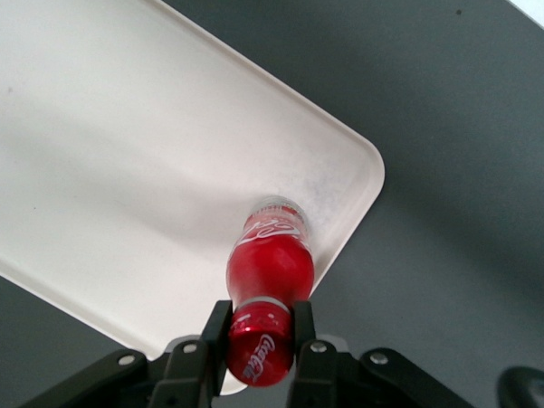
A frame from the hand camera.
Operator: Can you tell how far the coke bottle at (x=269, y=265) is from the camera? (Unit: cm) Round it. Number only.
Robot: 16
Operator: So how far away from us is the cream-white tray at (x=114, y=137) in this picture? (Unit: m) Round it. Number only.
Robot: 0.30
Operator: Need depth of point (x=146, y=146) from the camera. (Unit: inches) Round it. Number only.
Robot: 12
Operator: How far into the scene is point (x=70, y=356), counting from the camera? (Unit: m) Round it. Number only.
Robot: 0.32
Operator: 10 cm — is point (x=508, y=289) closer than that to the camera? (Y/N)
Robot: N.
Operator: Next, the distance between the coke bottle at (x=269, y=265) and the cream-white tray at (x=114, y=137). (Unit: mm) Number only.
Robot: 210
